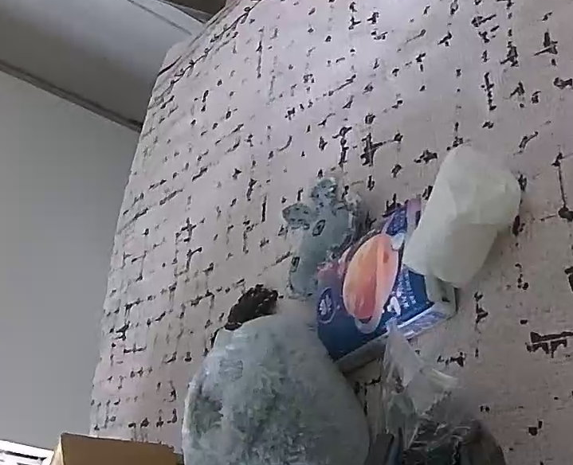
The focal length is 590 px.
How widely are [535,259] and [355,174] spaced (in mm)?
138

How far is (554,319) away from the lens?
18.4 centimetres

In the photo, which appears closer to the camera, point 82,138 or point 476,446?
point 476,446

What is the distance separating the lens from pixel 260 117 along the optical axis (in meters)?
0.425

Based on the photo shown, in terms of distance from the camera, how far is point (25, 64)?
147.1cm

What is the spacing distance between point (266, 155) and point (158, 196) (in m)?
0.162

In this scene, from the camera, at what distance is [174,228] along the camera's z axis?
488mm

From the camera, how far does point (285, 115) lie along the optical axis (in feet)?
1.317

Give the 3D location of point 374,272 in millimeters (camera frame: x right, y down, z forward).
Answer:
(36, 16, 241)

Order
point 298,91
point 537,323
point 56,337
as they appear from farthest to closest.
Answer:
point 56,337, point 298,91, point 537,323

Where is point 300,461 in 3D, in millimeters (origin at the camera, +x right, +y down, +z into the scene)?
(3, 83, 207)

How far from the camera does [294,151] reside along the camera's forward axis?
379 mm

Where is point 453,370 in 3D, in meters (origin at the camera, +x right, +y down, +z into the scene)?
(0.060, 0.051, 0.208)

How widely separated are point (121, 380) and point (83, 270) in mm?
1082

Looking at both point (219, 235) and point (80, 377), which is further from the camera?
point (80, 377)

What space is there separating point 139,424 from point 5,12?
1.245 meters

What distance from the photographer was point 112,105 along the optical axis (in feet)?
5.318

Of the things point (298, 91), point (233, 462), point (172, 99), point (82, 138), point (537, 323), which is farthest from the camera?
point (82, 138)

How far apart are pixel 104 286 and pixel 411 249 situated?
1.423 m

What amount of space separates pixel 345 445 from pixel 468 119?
0.504 ft

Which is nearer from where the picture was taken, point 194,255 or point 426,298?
point 426,298

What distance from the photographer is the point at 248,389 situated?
0.221 metres

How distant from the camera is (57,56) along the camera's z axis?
143.9 centimetres
